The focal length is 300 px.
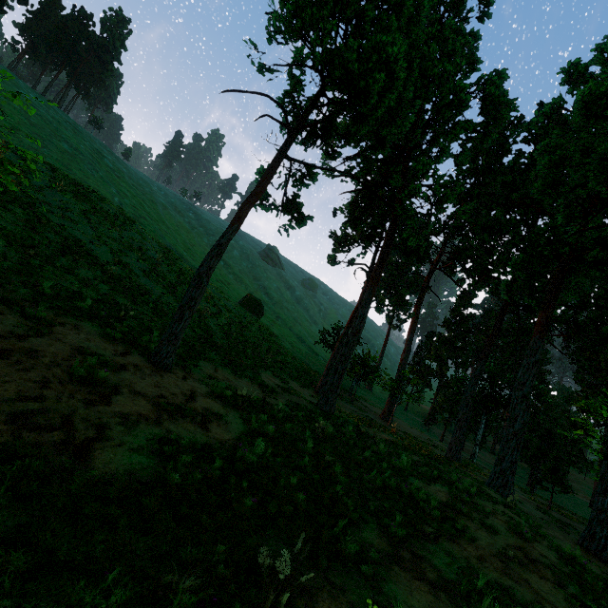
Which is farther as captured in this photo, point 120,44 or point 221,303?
point 120,44

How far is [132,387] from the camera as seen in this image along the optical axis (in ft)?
24.4

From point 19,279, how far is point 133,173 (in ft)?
248

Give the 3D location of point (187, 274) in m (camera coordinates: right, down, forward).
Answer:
(-12.08, -3.11, 31.55)

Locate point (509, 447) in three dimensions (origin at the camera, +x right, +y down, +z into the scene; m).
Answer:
(11.15, 7.80, 16.48)

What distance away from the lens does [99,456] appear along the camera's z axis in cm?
427

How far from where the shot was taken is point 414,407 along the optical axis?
64.6 metres

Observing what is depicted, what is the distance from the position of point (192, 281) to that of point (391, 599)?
10.5 meters

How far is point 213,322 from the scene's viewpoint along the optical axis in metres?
25.3

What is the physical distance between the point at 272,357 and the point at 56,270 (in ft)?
61.5

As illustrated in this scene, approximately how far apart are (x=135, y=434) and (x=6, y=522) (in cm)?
244

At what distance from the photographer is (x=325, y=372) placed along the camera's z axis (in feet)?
83.7

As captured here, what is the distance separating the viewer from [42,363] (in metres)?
6.32

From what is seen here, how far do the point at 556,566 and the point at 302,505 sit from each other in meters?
7.18

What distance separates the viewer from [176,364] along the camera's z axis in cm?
1262

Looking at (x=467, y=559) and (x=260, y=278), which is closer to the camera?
(x=467, y=559)

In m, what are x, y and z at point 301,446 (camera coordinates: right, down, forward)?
(-0.06, 3.84, 8.22)

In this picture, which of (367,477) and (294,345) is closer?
(367,477)

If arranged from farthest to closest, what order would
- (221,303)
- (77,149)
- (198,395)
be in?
(77,149) → (221,303) → (198,395)

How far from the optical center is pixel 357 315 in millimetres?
18344

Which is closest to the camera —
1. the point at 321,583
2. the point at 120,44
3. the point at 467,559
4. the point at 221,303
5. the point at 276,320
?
the point at 321,583

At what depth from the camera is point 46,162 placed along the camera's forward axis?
28.1 m

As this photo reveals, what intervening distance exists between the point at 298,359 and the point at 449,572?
34.4 metres
